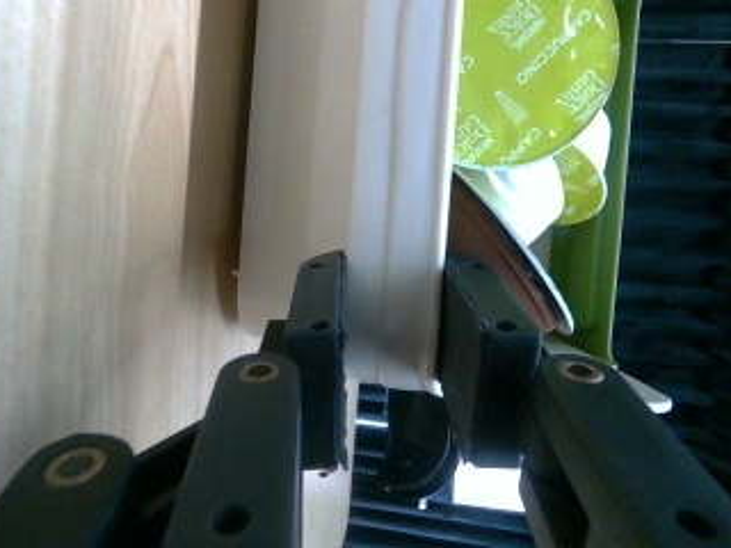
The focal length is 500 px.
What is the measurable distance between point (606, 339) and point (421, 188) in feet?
0.429

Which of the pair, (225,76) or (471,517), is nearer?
(225,76)

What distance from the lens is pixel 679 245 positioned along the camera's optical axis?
7.397 feet

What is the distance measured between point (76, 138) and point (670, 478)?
0.303 ft

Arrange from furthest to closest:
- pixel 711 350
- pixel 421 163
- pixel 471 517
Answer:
pixel 711 350 > pixel 471 517 > pixel 421 163

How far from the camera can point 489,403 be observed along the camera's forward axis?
7.4 cm

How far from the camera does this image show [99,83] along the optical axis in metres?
0.082

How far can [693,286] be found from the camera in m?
2.240

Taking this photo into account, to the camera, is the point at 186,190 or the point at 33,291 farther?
the point at 186,190

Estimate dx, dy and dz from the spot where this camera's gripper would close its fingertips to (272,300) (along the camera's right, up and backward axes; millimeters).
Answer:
(-26, 0, -7)

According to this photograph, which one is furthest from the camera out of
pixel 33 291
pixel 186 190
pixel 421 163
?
pixel 186 190

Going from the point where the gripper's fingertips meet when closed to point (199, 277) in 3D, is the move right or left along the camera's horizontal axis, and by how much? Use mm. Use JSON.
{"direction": "left", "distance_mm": 47}

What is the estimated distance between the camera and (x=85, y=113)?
0.079m

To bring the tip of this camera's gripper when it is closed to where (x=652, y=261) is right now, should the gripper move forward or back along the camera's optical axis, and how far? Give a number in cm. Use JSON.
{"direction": "forward", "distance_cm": 215.7}

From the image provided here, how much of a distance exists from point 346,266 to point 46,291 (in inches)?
2.02

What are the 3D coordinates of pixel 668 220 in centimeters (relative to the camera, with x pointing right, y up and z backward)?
(134.5, 24.0, -226.4)

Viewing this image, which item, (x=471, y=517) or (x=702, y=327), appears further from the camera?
(x=702, y=327)

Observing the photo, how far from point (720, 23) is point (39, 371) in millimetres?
2940

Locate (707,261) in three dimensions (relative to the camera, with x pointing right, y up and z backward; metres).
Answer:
(1.494, 0.056, -2.235)

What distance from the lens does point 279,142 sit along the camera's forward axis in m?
0.109

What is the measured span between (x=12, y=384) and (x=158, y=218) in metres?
0.046

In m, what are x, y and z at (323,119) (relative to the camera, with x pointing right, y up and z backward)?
(-0.009, 0.031, -0.099)

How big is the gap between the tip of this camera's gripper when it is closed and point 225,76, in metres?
0.075

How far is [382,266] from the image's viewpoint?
96mm

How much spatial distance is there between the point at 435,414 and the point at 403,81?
105.3 centimetres

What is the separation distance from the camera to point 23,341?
0.231ft

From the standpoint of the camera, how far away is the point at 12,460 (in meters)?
0.070
